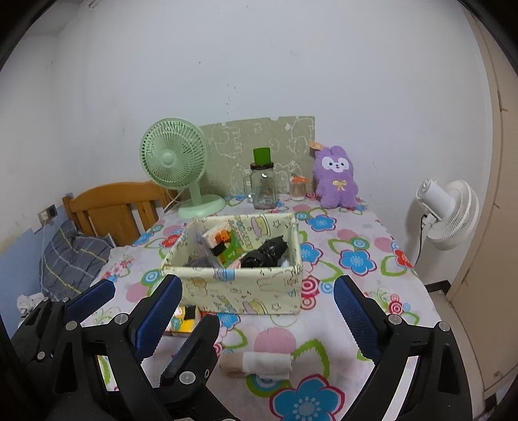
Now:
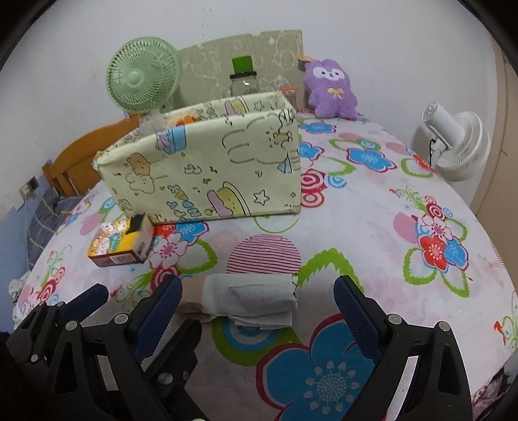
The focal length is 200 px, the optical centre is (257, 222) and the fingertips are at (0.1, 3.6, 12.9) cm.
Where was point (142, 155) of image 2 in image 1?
[202, 279]
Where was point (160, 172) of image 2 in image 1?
[213, 287]
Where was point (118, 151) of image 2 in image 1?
[183, 271]
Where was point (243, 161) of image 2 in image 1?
[268, 290]
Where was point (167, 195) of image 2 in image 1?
[215, 299]
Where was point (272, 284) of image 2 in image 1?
[279, 358]
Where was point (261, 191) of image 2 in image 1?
[276, 304]
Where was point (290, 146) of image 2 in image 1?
[296, 285]
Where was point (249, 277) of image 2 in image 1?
[267, 354]
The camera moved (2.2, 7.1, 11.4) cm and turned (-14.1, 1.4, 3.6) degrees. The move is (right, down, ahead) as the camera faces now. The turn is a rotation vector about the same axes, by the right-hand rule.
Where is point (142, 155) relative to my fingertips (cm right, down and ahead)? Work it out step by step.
Match in image 1: (202, 279)
Lens distortion: too large to triangulate
Depth: about 14.0 cm
Right of the camera: about -9.6 cm
Down from the camera: about -5.5 cm
Offset = (right, down, depth) - fingertips = (-9.6, -5.5, 14.0) - (0.1, 3.6, 12.9) = (-9.7, -9.1, 1.1) cm
Between the fingers? no
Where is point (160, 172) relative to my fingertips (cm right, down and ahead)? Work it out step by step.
Match in image 1: (213, 287)
Lens distortion: too large to triangulate
Depth: about 15.4 cm
Right of the camera: about -8.4 cm
Down from the camera: about -4.3 cm
Offset = (right, down, depth) - fingertips = (-8.4, -4.3, 15.4) - (0.1, 3.6, 12.9) = (-8.5, -7.9, 2.5) cm
Between the fingers? no
